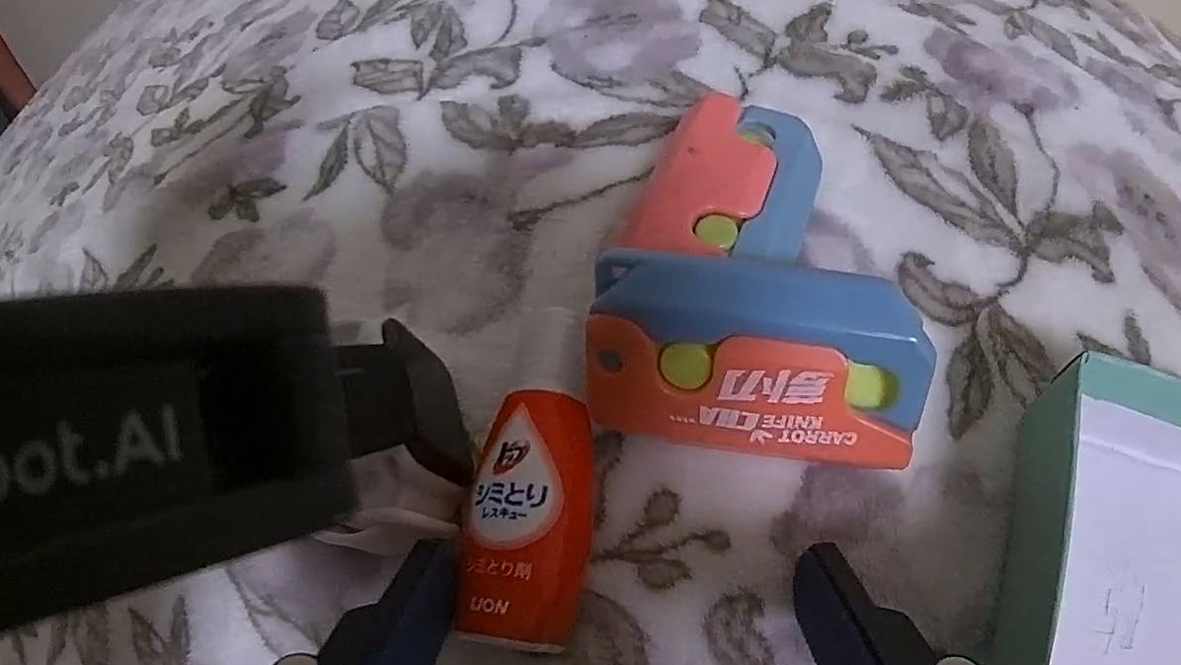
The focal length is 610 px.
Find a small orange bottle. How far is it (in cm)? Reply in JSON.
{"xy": [529, 504], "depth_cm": 11.6}
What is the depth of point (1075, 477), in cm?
9.1
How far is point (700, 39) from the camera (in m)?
0.199
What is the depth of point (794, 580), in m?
0.117
